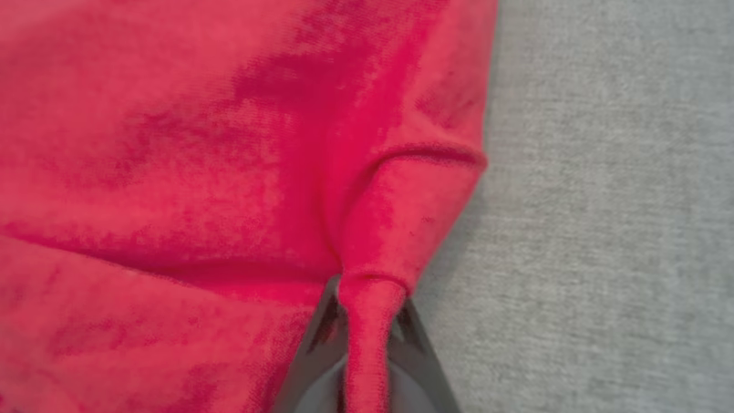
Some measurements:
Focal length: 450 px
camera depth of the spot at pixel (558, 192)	108mm
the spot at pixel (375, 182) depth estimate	101mm
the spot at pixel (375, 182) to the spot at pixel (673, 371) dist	69mm
